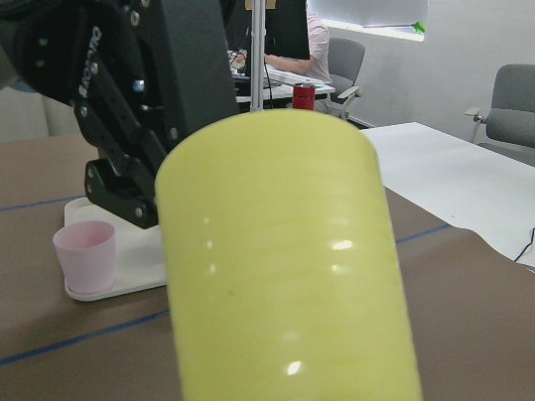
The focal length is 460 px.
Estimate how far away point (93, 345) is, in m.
0.538
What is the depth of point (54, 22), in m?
0.211
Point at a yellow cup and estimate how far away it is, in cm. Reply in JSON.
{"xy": [286, 297], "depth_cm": 11.5}
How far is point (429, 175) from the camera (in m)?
1.328
